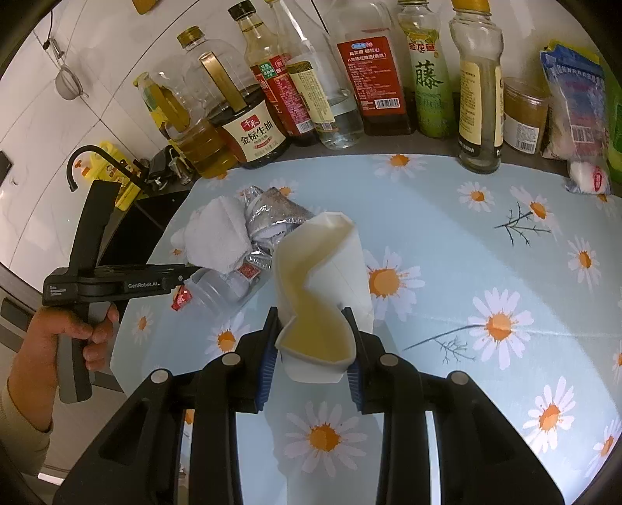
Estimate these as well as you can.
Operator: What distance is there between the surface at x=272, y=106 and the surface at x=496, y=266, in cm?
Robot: Roughly 33.6 centimetres.
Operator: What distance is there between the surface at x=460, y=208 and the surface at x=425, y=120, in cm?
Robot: Roughly 13.3 centimetres.
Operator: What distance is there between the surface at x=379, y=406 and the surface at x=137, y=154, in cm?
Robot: Roughly 93.1 centimetres.
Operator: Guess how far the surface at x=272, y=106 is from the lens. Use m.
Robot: About 0.291 metres.
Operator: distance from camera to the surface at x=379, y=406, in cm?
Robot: Close to 6.3 centimetres.
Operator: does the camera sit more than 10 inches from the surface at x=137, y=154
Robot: yes
